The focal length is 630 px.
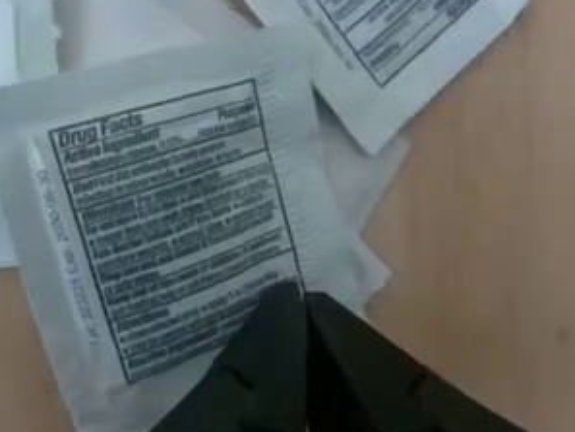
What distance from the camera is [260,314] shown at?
0.094 metres

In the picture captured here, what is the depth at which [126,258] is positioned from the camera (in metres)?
0.095

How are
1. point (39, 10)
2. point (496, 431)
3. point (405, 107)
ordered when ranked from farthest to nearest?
point (405, 107)
point (39, 10)
point (496, 431)

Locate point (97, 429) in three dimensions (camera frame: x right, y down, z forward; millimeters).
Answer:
(-29, 33, 95)

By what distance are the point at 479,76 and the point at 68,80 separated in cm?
7.3

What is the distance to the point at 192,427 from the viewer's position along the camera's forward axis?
0.062 metres

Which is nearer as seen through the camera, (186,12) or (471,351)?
(186,12)

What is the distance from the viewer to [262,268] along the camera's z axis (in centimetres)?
10.3

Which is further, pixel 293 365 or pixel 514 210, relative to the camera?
pixel 514 210

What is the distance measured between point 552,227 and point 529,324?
0.063ft

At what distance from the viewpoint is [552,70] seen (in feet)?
0.404

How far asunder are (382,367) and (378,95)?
51mm

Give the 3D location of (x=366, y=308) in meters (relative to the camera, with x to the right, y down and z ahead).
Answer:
(0.014, 0.016, 0.112)

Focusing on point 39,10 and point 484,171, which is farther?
point 484,171

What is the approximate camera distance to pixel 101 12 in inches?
3.73

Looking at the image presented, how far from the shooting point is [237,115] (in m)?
0.100

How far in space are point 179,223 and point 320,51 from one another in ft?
0.123

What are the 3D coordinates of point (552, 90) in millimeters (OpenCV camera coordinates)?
(51, -24, 123)

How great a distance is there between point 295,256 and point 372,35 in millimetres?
40

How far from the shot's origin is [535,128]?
4.81 inches

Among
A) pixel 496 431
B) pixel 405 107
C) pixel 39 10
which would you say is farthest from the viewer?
pixel 405 107

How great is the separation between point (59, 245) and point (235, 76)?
3.8 centimetres

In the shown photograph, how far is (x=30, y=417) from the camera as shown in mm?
95
